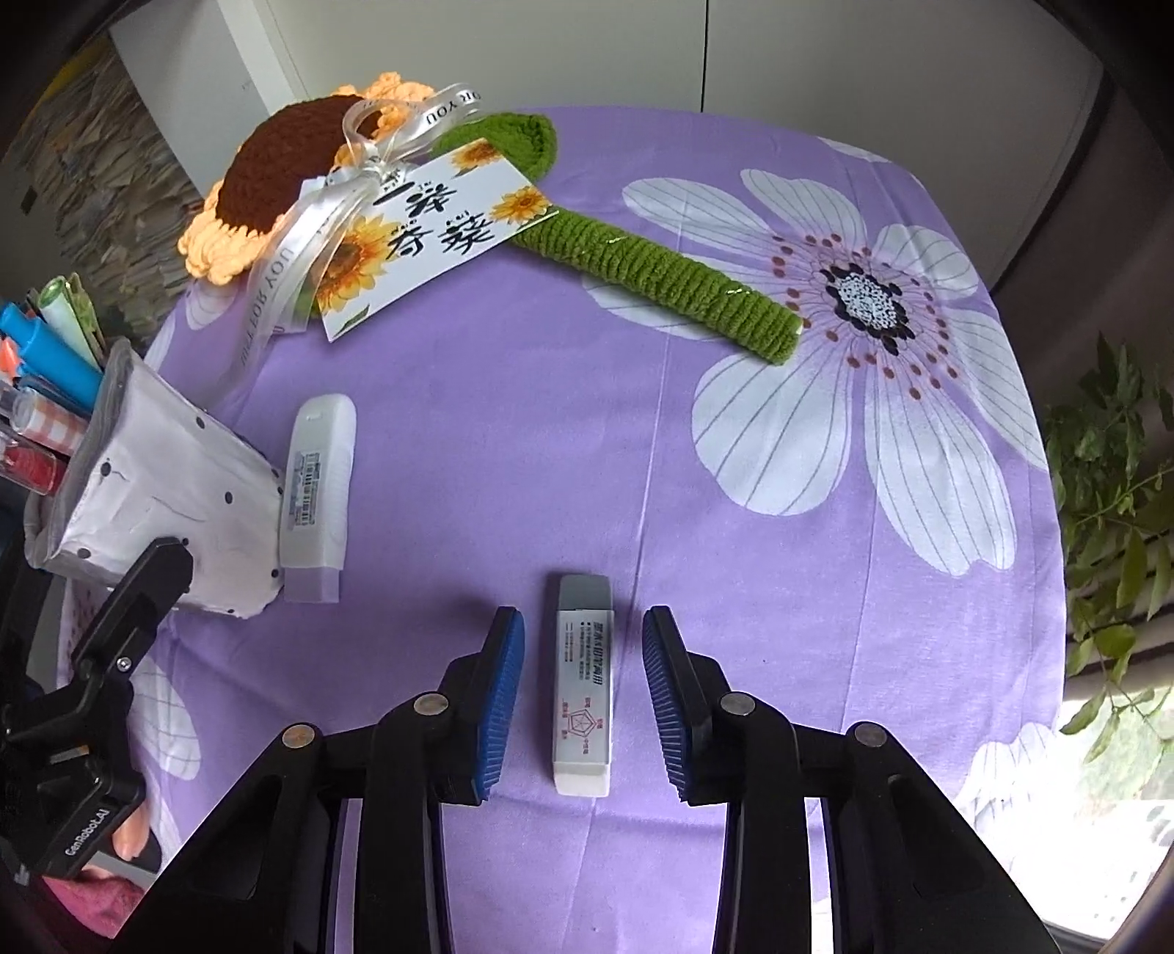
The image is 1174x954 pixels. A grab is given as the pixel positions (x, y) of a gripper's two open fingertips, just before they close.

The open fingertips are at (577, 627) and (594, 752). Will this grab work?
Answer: No

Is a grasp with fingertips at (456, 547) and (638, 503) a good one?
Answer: No

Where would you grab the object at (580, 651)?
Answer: [[520, 688], [652, 690]]

